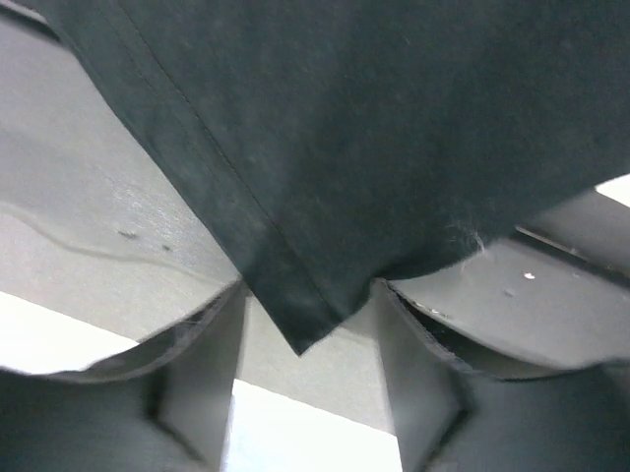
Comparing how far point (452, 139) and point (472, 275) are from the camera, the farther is point (472, 275).
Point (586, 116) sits 11.4 cm from the camera.
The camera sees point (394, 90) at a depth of 11.7 cm.
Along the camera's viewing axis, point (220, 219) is 14.3 cm out.
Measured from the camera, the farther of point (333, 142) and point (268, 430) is point (268, 430).
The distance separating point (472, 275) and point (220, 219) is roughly 9.7 cm.
